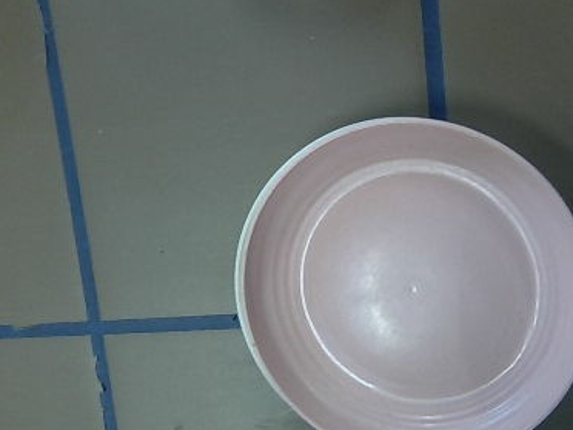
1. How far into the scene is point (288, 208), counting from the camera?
roughly 42.7 centimetres
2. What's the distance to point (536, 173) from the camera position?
roughly 37.7 centimetres
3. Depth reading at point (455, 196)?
roughly 41.0 centimetres
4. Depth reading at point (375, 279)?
roughly 43.0 centimetres
